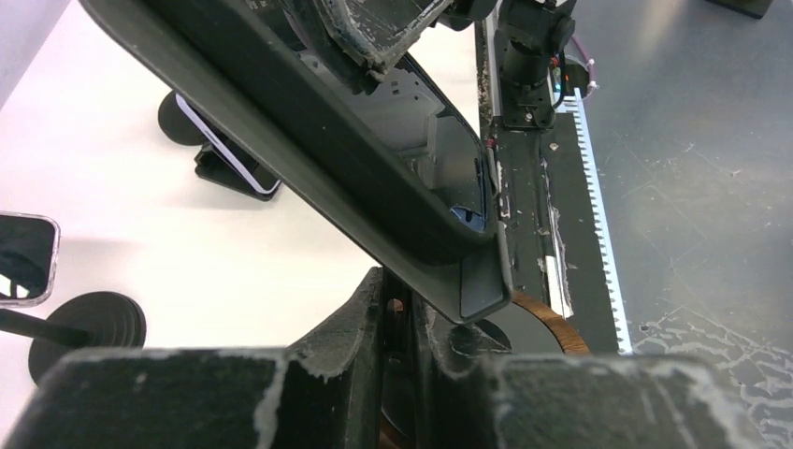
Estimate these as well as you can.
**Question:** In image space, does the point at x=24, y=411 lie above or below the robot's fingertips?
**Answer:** Below

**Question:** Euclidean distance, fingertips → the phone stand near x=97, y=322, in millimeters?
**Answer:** Around 439mm

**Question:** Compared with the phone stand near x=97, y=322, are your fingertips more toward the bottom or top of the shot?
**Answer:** Top

